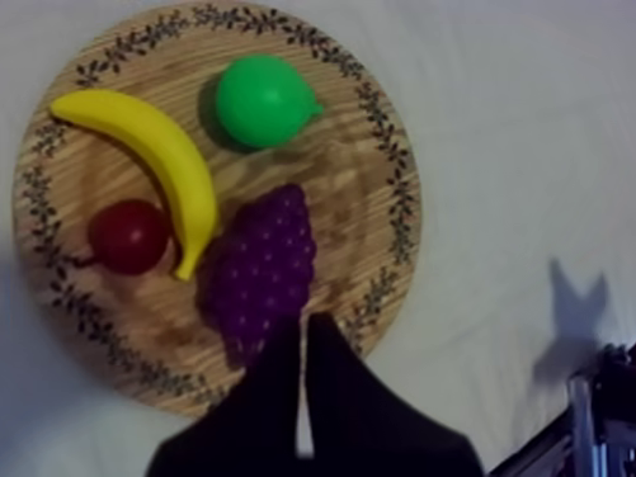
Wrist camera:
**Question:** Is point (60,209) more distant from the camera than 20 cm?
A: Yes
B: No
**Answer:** A: Yes

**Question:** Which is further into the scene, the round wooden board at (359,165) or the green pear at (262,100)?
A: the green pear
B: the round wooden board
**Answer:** B: the round wooden board

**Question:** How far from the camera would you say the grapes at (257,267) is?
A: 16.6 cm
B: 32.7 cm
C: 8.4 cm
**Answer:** B: 32.7 cm

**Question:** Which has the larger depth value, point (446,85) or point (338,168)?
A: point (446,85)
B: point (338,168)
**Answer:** A: point (446,85)

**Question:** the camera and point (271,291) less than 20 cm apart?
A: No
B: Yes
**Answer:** A: No

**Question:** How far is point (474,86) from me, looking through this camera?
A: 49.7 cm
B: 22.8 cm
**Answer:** A: 49.7 cm

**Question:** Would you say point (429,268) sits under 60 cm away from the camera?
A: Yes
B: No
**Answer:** A: Yes

